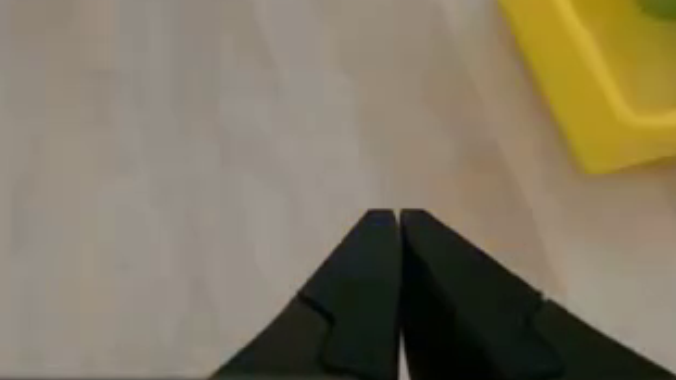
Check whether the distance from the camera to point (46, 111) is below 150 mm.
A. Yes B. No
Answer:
B
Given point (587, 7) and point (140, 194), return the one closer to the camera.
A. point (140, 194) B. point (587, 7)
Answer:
A
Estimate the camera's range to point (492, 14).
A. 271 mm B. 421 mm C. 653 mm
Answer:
A
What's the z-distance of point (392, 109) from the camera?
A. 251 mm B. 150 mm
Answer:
A
